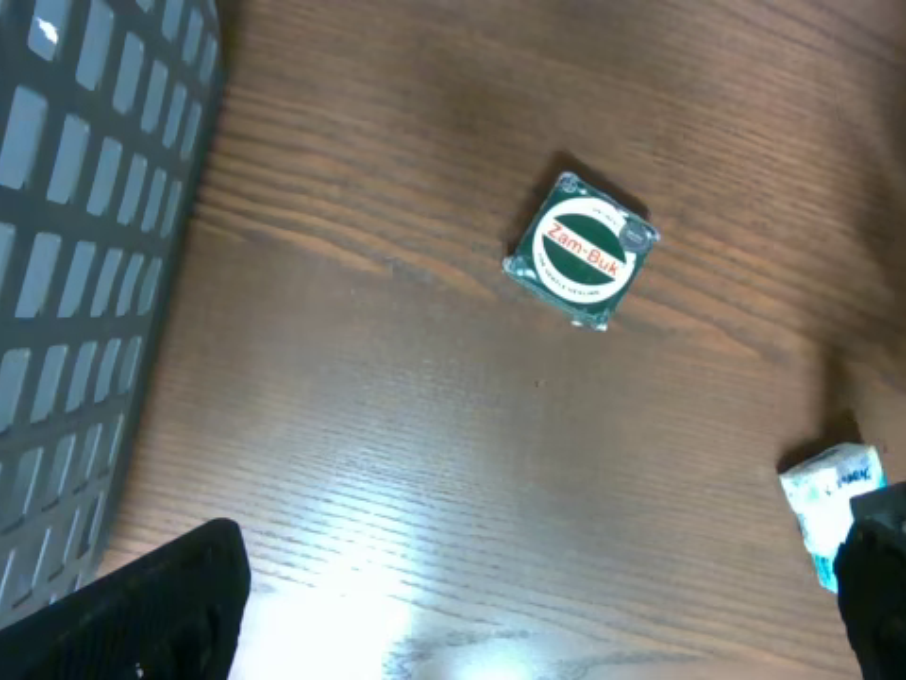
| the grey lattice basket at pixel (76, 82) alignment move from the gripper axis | 0.135m to the left, 0.062m up |
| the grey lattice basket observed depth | 0.178m |
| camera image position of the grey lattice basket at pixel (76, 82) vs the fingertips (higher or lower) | higher |
